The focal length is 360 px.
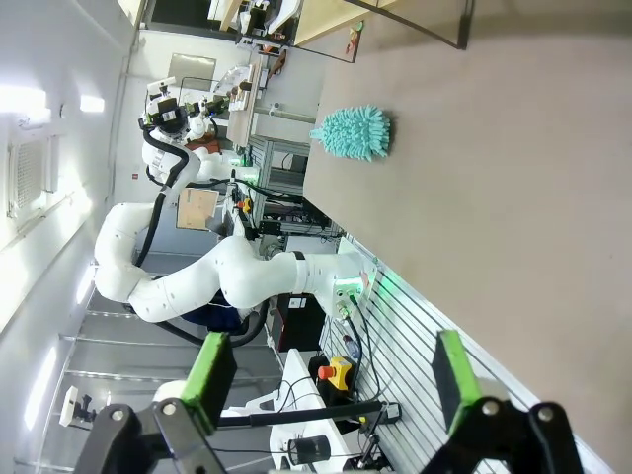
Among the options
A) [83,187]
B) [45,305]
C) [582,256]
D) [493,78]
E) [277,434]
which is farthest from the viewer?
[83,187]

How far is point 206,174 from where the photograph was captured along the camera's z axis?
2.44 meters

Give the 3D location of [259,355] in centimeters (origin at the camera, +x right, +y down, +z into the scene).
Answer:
(-60.8, 119.1, 363.8)

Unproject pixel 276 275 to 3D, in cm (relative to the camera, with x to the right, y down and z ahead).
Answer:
(-10.2, 7.8, 89.3)

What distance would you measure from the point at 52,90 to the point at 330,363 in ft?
9.79

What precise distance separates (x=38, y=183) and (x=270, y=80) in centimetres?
432.3

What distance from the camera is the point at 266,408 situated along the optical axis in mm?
1199

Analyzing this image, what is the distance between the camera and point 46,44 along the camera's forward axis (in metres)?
1.90

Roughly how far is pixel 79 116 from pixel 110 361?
2.39m

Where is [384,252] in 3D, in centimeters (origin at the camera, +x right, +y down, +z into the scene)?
(12.8, 1.5, 66.1)

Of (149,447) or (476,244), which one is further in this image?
(476,244)

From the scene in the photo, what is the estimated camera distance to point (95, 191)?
3462mm

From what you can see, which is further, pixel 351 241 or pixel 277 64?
pixel 277 64

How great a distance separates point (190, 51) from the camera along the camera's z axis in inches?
160.43

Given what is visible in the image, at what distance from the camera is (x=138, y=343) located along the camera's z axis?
3.10 m

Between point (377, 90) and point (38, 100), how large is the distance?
2.73 metres

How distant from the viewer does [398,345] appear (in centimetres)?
82.0

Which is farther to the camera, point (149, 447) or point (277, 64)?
point (277, 64)

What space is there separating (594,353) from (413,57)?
0.57m

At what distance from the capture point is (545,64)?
1.080 feet

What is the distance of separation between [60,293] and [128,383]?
103.9 cm

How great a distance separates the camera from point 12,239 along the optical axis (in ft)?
6.14

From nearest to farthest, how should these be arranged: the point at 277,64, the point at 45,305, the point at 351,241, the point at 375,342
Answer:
the point at 375,342
the point at 351,241
the point at 45,305
the point at 277,64
